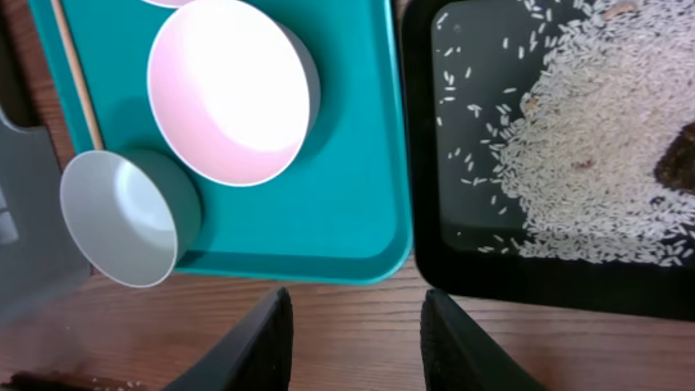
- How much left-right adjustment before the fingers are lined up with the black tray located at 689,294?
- 7.6 inches right, approximately.
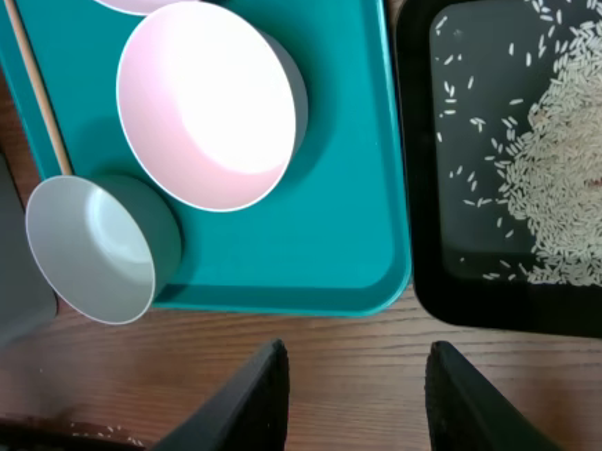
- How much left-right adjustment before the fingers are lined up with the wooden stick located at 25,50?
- 10.1 inches left, approximately.
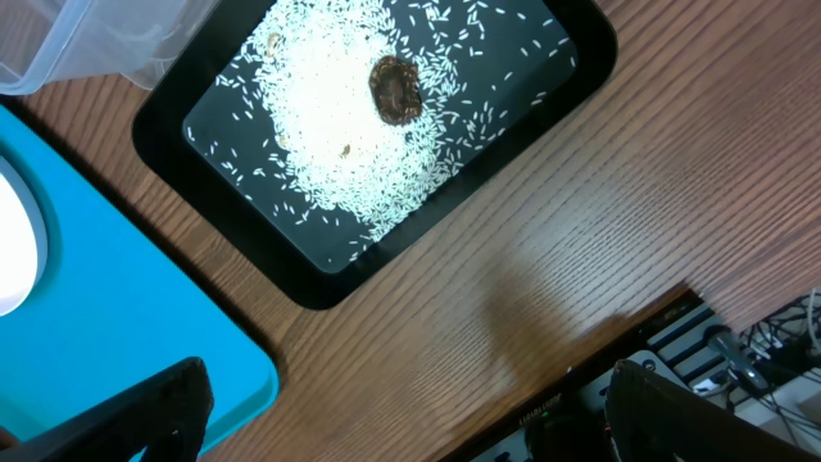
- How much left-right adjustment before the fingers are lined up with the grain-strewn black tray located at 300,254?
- 3.5 inches left, approximately.
